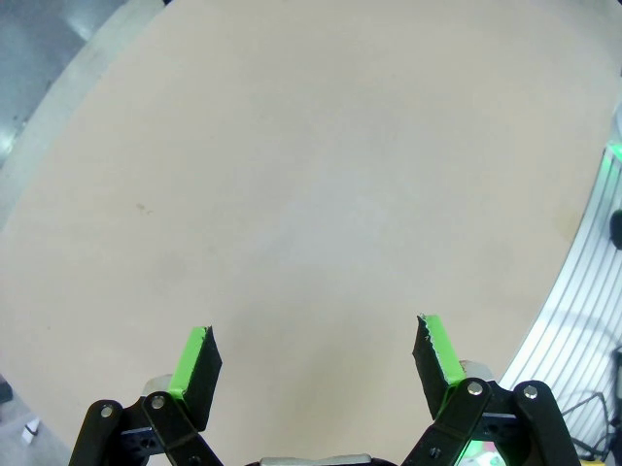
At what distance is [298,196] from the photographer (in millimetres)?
358

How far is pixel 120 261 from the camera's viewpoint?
34.9 centimetres

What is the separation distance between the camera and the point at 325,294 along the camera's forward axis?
34.8 cm

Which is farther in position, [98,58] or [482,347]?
[98,58]

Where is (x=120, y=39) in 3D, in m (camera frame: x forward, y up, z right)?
(1.388, 1.001, -0.959)

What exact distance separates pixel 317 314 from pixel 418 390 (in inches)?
5.44

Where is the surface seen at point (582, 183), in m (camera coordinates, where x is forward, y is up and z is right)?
(0.365, 0.073, 0.361)

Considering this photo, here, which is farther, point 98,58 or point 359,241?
point 98,58

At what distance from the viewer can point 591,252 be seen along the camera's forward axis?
0.37 m

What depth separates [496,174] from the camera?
36.3cm

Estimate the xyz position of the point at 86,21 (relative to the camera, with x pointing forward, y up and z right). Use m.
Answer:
(1.411, 1.214, -1.259)

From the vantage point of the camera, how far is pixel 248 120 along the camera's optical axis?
366 millimetres

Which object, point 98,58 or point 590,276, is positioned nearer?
point 590,276

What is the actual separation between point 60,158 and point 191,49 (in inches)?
8.49

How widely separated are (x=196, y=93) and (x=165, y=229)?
0.526 ft

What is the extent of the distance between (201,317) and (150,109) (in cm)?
24.8

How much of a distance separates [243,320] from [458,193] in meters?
0.26

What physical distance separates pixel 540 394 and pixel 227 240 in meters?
0.32

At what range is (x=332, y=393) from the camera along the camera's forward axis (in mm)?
337

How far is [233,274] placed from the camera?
349 mm

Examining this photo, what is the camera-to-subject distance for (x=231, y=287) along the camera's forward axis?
0.35 metres
